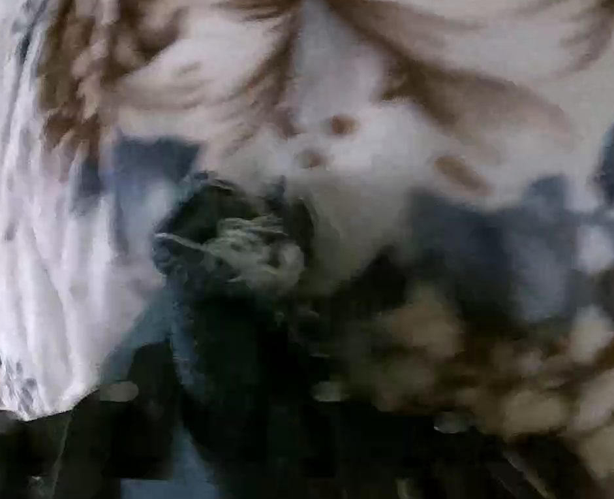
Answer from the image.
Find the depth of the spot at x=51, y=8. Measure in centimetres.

21.1 cm from the camera.

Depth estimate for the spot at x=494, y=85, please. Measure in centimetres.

Estimated at 9.5 cm.

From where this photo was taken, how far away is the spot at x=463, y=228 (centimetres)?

Roughly 10.5 cm from the viewpoint.

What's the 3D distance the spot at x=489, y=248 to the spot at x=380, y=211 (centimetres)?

Close to 3.4 cm.

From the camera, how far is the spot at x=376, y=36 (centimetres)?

About 10.8 cm.

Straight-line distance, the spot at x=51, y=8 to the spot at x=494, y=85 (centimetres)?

Roughly 29.6 cm.

